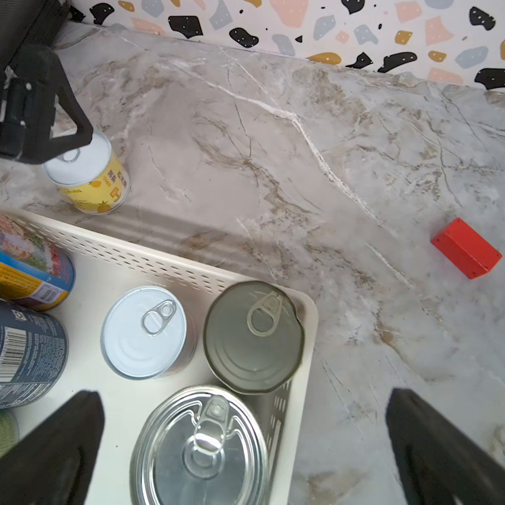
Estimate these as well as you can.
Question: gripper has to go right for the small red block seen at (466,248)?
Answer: Yes.

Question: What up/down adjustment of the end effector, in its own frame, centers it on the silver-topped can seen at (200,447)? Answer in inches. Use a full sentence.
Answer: The up/down offset of the silver-topped can seen at (200,447) from the tool axis, in gripper coordinates, is 4.5 inches down.

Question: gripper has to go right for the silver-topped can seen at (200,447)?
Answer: No.

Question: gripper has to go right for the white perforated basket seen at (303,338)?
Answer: Yes.

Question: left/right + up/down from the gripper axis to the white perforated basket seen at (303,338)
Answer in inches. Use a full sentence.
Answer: To line the gripper up with the white perforated basket seen at (303,338) in its own frame, it should move 1.6 inches right and 3.0 inches down.

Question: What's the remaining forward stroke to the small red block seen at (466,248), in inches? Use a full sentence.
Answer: Ignoring sideways offset, the small red block seen at (466,248) is ahead of the fingertips along the gripper's axis by 9.1 inches.

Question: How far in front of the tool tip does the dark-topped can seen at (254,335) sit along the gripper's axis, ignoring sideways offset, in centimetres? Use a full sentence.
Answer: Measured along the approach axis, the fingertips are short of the dark-topped can seen at (254,335) by 10.4 centimetres.

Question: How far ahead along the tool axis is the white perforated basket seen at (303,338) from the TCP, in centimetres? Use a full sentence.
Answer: The gripper's remaining advance to be level with the white perforated basket seen at (303,338) is 10.4 centimetres.

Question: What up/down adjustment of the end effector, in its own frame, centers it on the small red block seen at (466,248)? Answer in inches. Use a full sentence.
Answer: The gripper's vertical error to the small red block seen at (466,248), expressed in its own frame, is 3.0 inches down.

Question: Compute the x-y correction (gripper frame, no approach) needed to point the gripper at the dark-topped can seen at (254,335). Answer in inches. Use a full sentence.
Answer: To line the gripper up with the dark-topped can seen at (254,335) in its own frame, it should move 0.1 inches right and 2.9 inches down.

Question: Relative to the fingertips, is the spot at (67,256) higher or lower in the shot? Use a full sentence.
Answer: In the shot, the spot at (67,256) appears higher than the fingertips.

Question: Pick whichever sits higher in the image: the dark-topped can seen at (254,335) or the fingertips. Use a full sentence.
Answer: In the image, the dark-topped can seen at (254,335) appears higher than the fingertips.

